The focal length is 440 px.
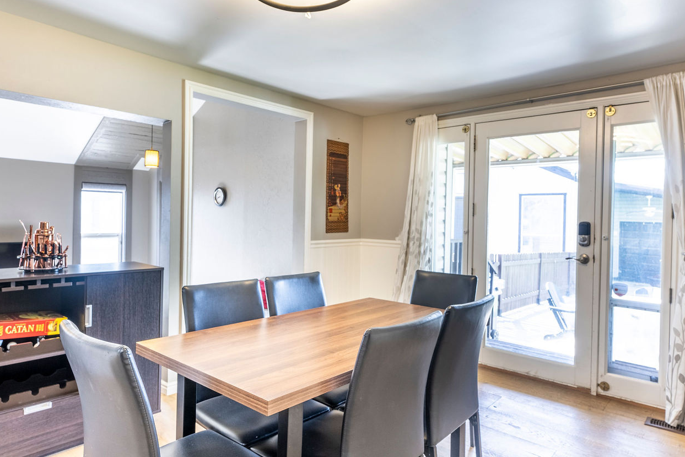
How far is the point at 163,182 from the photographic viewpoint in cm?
309

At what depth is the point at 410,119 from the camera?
168 inches

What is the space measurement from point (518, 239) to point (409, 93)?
153 centimetres

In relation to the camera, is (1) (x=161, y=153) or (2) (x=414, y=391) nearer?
(2) (x=414, y=391)

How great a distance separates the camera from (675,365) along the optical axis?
2.78m

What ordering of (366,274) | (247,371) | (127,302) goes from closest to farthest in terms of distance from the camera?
(247,371) < (127,302) < (366,274)

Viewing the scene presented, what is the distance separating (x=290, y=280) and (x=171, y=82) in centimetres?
167

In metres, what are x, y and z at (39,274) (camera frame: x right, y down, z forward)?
(-1.61, 0.24, 2.39)

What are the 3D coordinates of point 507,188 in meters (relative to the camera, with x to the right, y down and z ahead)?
(1.38, -0.34, 3.68)

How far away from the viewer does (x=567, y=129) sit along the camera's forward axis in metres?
3.35

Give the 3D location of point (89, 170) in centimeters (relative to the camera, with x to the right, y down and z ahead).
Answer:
(-368, -86, 647)

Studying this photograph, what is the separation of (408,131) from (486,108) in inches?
32.5

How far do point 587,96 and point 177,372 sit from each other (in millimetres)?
3316

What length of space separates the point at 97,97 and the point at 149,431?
7.57ft

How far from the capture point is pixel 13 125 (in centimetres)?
518

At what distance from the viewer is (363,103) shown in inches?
163

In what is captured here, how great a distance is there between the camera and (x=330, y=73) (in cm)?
325

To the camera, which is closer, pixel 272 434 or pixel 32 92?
pixel 272 434

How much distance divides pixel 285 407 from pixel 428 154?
10.6 ft

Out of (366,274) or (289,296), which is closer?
(289,296)

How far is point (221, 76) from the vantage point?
3.36 m

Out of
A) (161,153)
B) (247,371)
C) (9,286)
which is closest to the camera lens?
(247,371)

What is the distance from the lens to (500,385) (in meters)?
3.45
